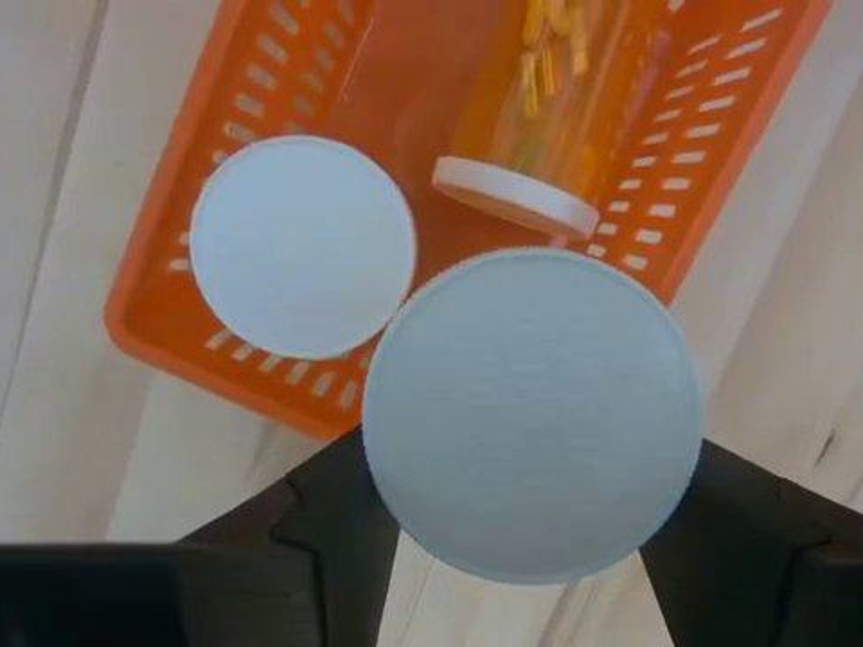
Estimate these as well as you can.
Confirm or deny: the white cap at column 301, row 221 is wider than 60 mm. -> No
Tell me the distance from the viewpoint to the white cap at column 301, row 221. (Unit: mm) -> 116 mm
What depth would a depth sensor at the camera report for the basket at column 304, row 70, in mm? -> 153 mm
